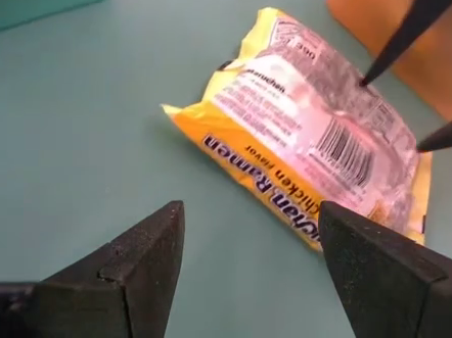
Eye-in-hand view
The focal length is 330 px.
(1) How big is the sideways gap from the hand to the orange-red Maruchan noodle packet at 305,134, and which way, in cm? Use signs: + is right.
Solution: 2.8
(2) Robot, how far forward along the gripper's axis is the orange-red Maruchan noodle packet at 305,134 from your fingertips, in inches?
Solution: 2.1
